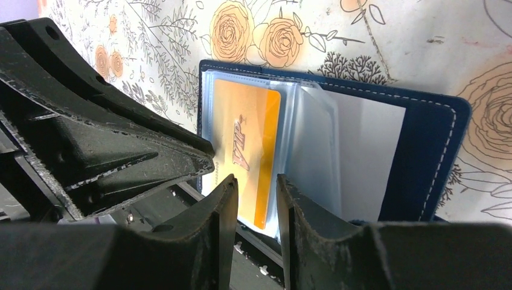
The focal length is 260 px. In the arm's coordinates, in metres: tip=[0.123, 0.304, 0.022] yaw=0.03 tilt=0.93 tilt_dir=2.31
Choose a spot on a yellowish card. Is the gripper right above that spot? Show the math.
Yellowish card: at (246, 104)
Going straight down, the gripper lands at: (263, 177)
Gap right in the image: about -0.012 m
Gap up in the image: about 0.041 m
Image right, in the arm's axes = (cos(yaw), sin(yaw)) = (cos(0.03), sin(0.03)) = (1.000, 0.030)
Image up, in the arm's axes = (-sin(yaw), cos(yaw)) = (-0.030, 1.000)
Move = gap right * image right + gap up * image up = -0.012 * (1.000, 0.030) + 0.041 * (-0.030, 1.000) = (-0.013, 0.041) m
New position = tip + move = (0.123, 0.304) + (-0.013, 0.041) = (0.110, 0.345) m
Length of the move = sqrt((-0.013)^2 + 0.041^2) = 0.043 m
Lined up (within 0.02 m)? 0.043 >= 0.02, so no
